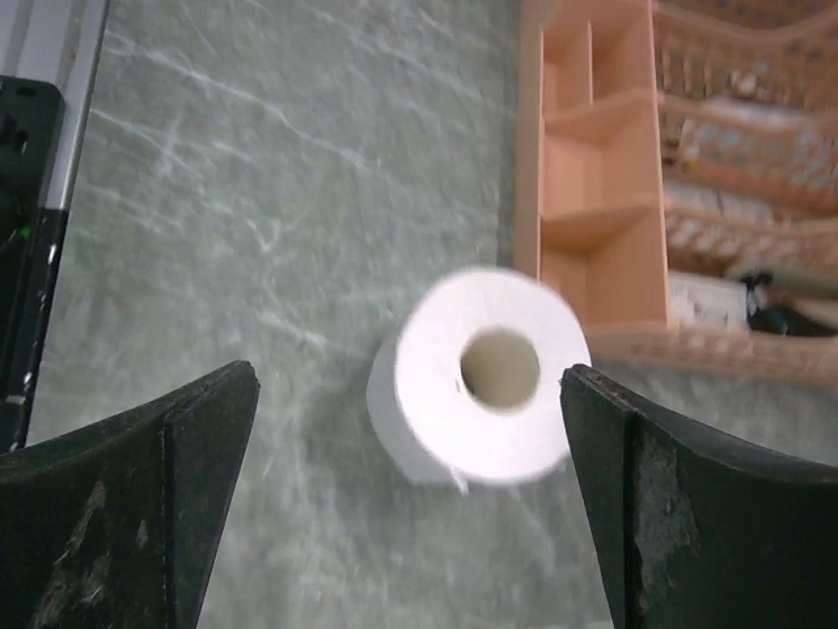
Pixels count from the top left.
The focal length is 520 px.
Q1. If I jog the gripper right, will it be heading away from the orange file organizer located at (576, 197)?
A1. No

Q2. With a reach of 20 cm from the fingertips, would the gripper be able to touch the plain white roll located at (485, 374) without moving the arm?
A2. Yes

